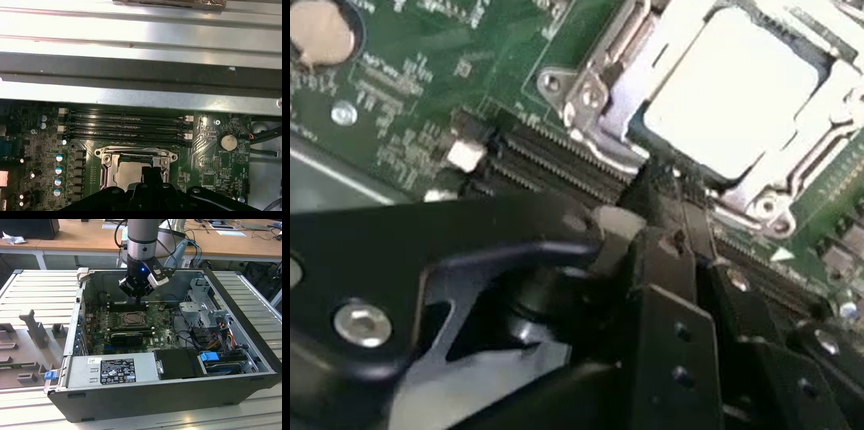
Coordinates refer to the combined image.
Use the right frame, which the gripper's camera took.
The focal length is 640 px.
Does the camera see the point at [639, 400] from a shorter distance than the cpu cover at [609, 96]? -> yes
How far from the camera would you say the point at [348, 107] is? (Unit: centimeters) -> 21.0cm, roughly.
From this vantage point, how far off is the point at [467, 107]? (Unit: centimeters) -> 20.8cm from the camera.
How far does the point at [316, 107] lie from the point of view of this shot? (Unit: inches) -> 8.4in or so.
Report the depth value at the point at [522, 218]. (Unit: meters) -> Depth: 0.105m.
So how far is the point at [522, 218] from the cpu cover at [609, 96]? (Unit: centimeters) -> The distance is about 10.0cm.
